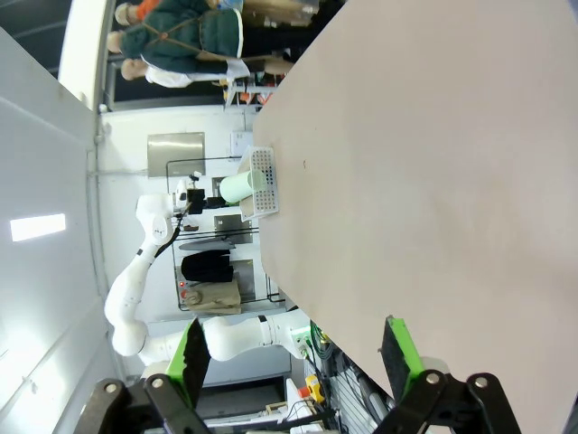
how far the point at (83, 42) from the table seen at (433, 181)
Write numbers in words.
Four hundred seventy-three centimetres
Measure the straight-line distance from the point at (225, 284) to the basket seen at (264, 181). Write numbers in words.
Three hundred forty-three centimetres
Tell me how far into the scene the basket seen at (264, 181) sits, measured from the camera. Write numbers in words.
Ninety-six centimetres
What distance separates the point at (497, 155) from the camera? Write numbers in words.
Twenty-three centimetres
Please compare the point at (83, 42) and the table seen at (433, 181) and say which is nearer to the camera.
The table seen at (433, 181)
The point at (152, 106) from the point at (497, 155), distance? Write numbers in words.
Four hundred forty-seven centimetres
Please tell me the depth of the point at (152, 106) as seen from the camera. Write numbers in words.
Three hundred ninety centimetres
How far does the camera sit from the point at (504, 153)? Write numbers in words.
Twenty-three centimetres
